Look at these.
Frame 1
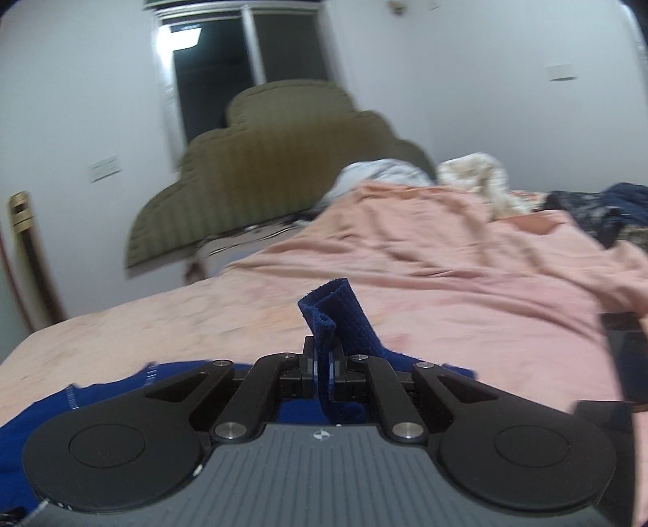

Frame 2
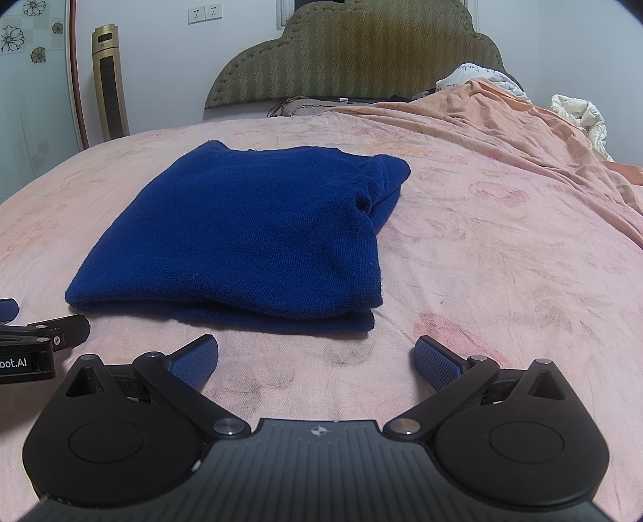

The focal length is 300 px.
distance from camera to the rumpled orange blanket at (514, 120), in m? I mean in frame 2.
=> About 0.56 m.
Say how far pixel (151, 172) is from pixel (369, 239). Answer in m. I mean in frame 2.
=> About 0.38 m.
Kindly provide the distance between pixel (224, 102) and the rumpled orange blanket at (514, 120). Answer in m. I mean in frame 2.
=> About 1.30 m.
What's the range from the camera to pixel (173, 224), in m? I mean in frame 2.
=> About 0.20 m.
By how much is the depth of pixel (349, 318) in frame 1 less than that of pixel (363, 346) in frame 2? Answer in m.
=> 0.03 m.
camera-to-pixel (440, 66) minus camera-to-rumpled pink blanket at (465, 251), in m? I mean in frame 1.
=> About 1.21 m.
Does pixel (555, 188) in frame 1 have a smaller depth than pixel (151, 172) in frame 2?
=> No.
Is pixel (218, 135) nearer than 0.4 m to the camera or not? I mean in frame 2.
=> No.
